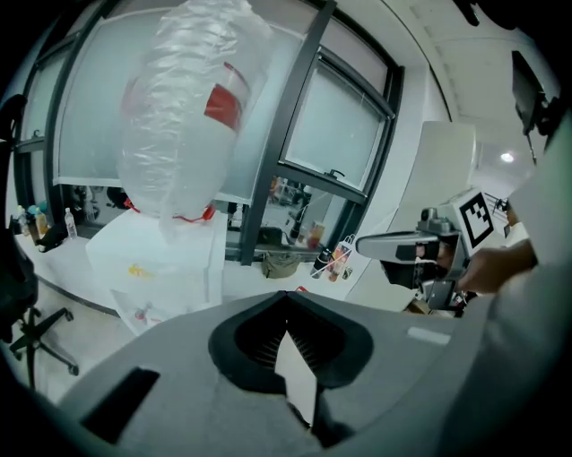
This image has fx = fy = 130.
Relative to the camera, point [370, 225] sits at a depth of 109 centimeters.
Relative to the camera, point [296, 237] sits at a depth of 141 centimeters.
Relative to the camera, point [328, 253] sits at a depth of 95 centimeters.
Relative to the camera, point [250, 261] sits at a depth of 92 centimeters.
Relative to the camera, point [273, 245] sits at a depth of 120 centimeters.
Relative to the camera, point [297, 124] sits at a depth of 70 centimeters.
